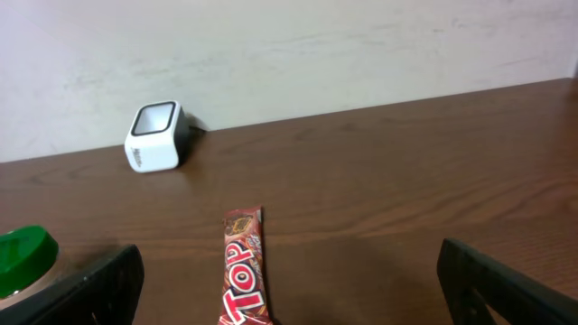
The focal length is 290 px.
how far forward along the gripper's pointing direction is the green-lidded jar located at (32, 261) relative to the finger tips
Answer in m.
I'd say 0.114 m.
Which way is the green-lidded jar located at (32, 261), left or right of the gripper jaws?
For the green-lidded jar located at (32, 261), it's left.
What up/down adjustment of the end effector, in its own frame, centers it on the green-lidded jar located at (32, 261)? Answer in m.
Move 0.107 m down.
